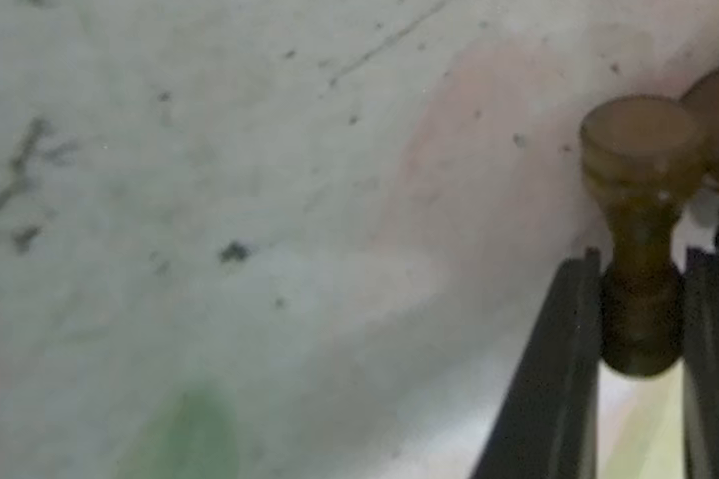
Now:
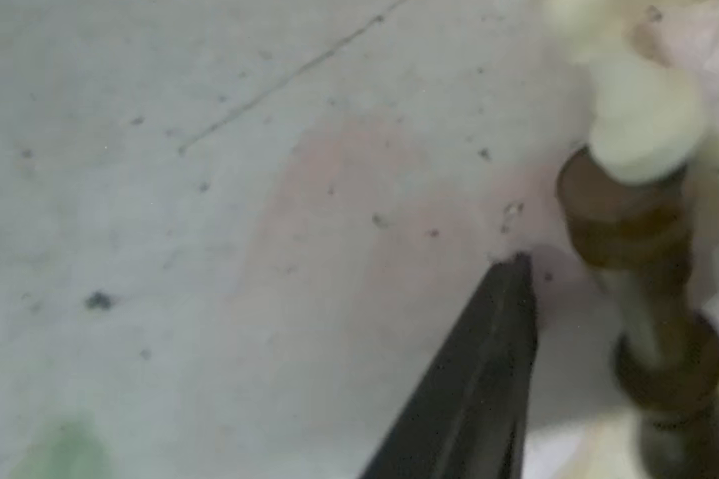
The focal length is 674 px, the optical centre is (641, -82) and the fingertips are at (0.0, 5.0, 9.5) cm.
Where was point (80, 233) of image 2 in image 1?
[219, 180]
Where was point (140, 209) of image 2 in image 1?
[285, 148]
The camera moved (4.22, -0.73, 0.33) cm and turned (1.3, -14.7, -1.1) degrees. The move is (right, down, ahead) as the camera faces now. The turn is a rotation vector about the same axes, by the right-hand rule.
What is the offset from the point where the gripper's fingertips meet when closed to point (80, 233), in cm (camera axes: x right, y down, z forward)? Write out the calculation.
Match in image 1: (219, 180)
Lens distortion: small
With the camera's turn undone = (219, 180) rotated by (-1.3, 14.7, 1.1) degrees = (424, 161)
Shift in x = 424 - 80 = 344 px
Pixels from centre = 424 - 641 = -217 px
Depth = (focal length · move right - pixels from centre · move ahead) / shift = (674 · 4.22 - (-217) · 0.33) / 344 = (2844.28 - (-71.61)) / 344 = 2915.89 / 344 = 8.5 cm
Right of the camera ≈ -7.1 cm
Down from the camera ≈ 3.7 cm
From the fingertips = (right, down, depth) - fingertips = (-7.1, 3.7, 8.5) - (0.0, 5.0, 9.5) = (-7.1, -1.3, -1.0) cm
Would closing now pinch that exact spot? no
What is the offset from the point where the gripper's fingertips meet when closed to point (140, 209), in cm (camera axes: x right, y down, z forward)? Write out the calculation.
Match in image 1: (285, 148)
Lens distortion: small
With the camera's turn undone = (285, 148) rotated by (-1.3, 14.7, 1.1) degrees = (478, 138)
Shift in x = 478 - 140 = 338 px
Pixels from centre = 478 - 641 = -163 px
Depth = (focal length · move right - pixels from centre · move ahead) / shift = (674 · 4.22 - (-163) · 0.33) / 338 = (2844.28 - (-53.79)) / 338 = 2898.07 / 338 = 8.6 cm
Right of the camera ≈ -6.4 cm
Down from the camera ≈ 3.5 cm
From the fingertips = (right, down, depth) - fingertips = (-6.4, 3.5, 8.6) - (0.0, 5.0, 9.5) = (-6.4, -1.5, -0.9) cm
Would closing now pinch that exact spot? no
